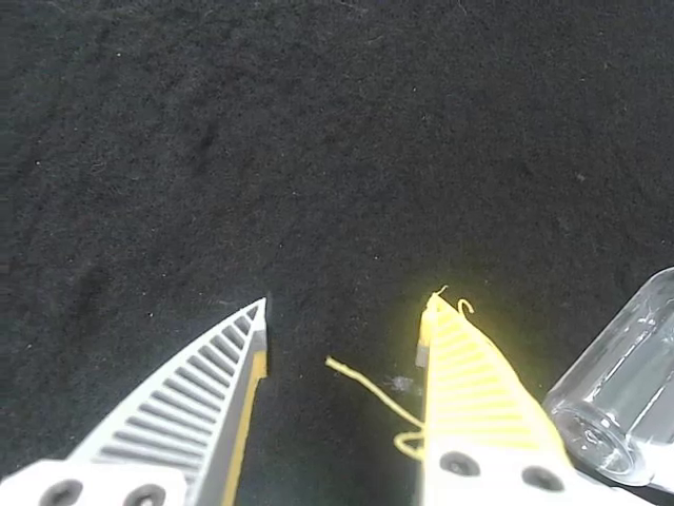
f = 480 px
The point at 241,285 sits 186 millimetres from the camera.
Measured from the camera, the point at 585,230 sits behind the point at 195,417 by 133 millimetres.
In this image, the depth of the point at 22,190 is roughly 181 millimetres.
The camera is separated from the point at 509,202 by 217 millimetres.
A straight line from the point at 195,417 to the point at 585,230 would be 199 millimetres long.
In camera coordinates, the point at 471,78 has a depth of 233 millimetres.
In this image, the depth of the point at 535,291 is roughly 207 millimetres.
